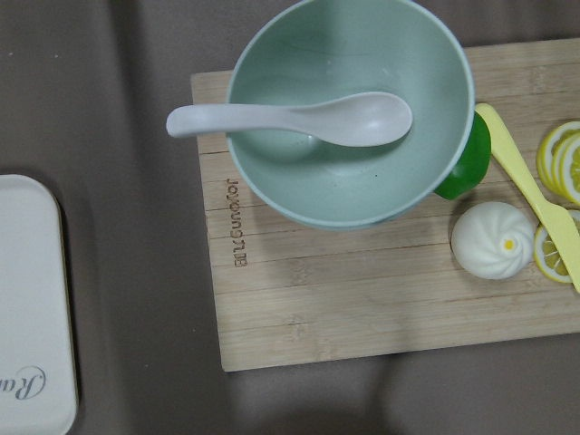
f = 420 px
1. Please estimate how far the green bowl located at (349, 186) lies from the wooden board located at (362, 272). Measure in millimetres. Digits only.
96
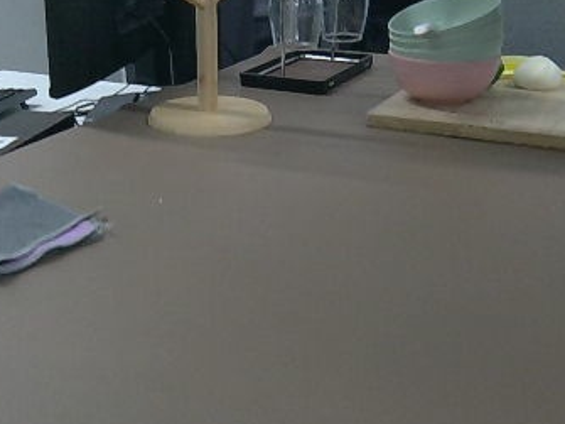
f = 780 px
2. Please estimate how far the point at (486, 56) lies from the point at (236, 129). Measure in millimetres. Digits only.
333
